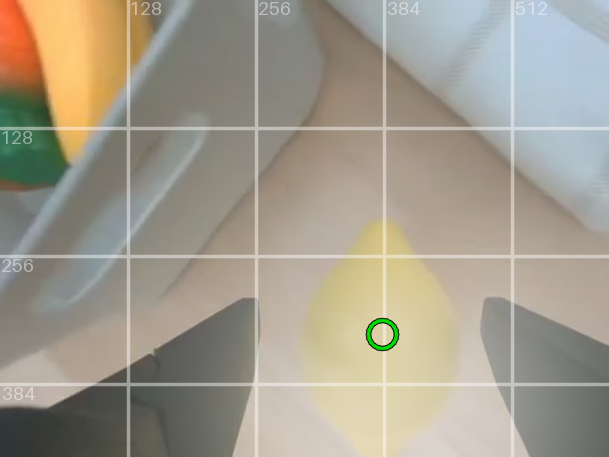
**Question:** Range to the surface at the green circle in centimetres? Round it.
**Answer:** 10 centimetres

